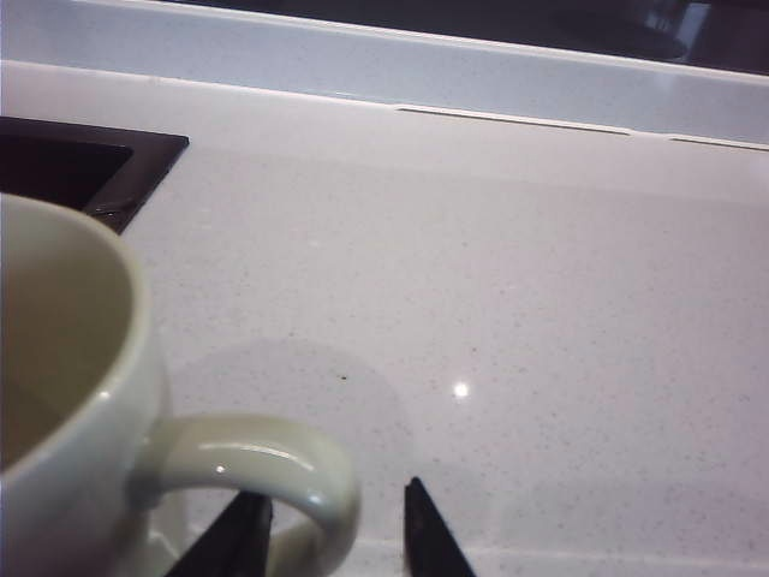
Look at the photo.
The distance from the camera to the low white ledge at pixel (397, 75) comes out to 43 cm.
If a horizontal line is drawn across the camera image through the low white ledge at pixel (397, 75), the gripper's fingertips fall below it.
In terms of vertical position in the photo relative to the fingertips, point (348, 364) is further up.
